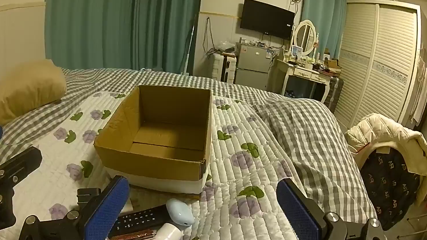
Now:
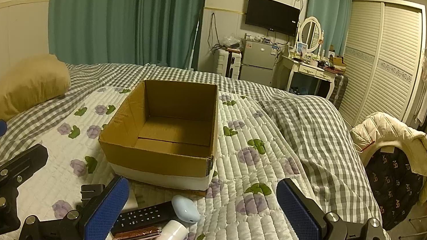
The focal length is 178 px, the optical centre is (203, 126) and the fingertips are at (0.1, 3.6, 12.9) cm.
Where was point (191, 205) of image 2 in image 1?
[186, 209]
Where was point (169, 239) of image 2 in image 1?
out of view
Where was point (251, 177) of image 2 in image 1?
[244, 181]
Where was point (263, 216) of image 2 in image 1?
[256, 218]
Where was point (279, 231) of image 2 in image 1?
[272, 233]
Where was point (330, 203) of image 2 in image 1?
[324, 205]
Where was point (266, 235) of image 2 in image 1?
[259, 237]
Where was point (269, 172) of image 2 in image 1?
[262, 175]
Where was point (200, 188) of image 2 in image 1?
[194, 191]
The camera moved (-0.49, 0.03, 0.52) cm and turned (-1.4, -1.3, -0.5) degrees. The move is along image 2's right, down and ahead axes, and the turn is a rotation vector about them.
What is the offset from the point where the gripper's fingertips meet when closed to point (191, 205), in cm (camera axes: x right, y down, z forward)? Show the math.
In image 1: (186, 209)
Lens distortion: small
Corrected for the turn = (186, 209) rotated by (1.4, 1.3, 0.5) degrees = (190, 203)
Shift in y = 203 - 205 = -2 px, too small to triangulate
Depth ~ 26.9 cm
Right of the camera ~ -1.8 cm
Down from the camera ~ 12.9 cm
From the fingertips = (right, down, depth) - fingertips = (-1.8, 12.9, 26.9) - (0.1, 3.6, 12.9) = (-1.9, 9.3, 14.0) cm
Between the fingers? no
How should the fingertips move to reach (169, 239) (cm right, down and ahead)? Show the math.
In image 1: out of view, so can't triangulate
Depth ~ 21.0 cm
Right of the camera ~ -4.8 cm
Down from the camera ~ 15.8 cm
From the fingertips = (right, down, depth) - fingertips = (-4.8, 15.8, 21.0) - (0.1, 3.6, 12.9) = (-4.9, 12.2, 8.1) cm
Between the fingers? no
